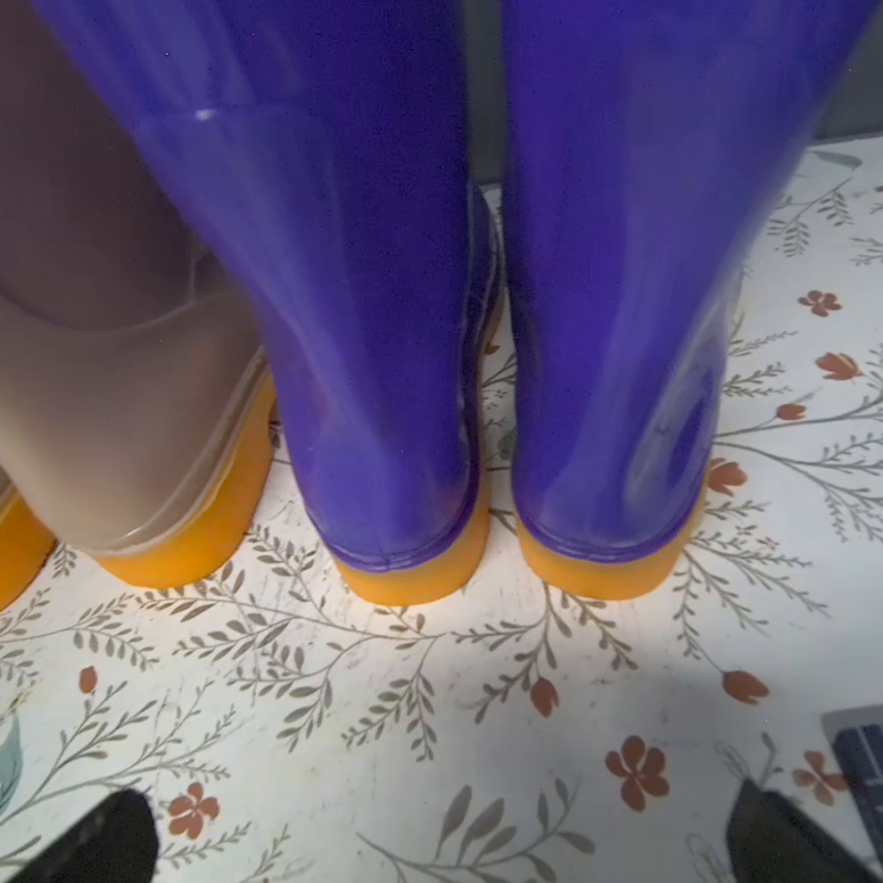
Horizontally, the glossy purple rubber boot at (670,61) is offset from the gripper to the right.
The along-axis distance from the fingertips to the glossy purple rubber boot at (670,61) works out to 2.7 cm.
